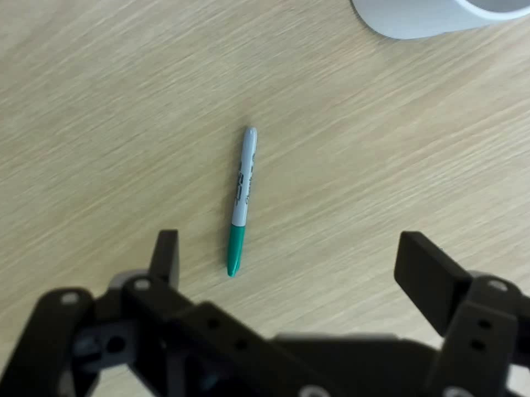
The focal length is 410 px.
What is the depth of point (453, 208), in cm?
37.9
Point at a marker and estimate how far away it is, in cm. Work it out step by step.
Pixel: (240, 202)
Edges: (230, 277), (252, 127)
Span in pixels = sqrt((252 - 230)^2 + (277 - 127)^2) = 152 px
Physical span ≈ 12.9 cm
Distance from the camera = focal length * physical span / span in pixels = 410 * 12.9 / 152 = 34.8 cm
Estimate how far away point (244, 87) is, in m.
0.32
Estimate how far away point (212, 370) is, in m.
0.08
